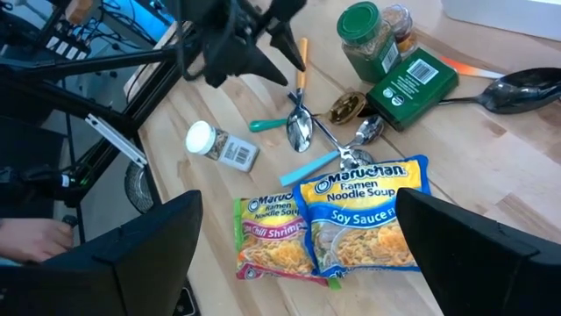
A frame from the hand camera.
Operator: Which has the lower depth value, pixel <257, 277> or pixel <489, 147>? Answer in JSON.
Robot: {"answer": "pixel <489, 147>"}
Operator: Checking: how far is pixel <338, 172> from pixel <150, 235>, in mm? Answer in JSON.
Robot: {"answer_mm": 265}
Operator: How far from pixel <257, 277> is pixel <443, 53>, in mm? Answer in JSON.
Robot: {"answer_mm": 359}
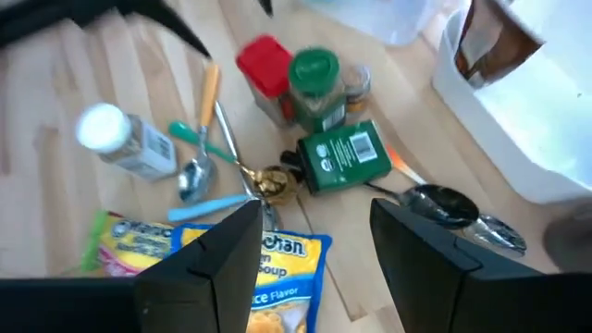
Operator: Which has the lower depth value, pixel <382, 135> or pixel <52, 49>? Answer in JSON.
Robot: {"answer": "pixel <382, 135>"}
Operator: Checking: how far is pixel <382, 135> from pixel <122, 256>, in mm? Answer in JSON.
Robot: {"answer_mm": 294}
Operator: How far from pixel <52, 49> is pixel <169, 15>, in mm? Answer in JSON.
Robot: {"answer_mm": 380}
